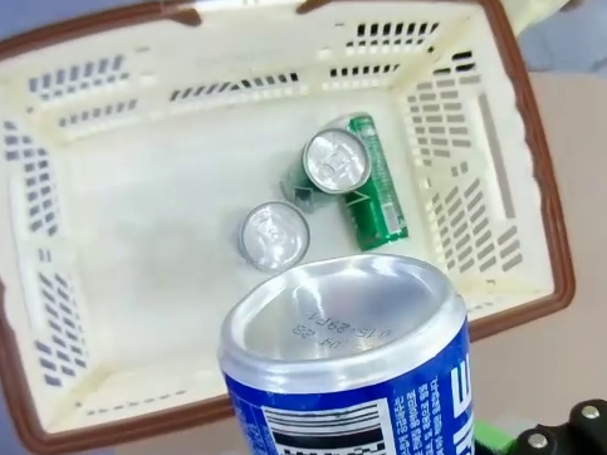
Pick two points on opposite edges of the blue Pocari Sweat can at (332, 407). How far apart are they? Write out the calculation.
True size: about 5.2 cm
Opposite edges: (238, 414), (471, 398)
Size in pixels = sqrt((471 - 238)^2 + (414 - 398)^2) = 234 px
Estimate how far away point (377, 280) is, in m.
0.111
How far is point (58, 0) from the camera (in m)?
1.040
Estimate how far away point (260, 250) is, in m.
0.311
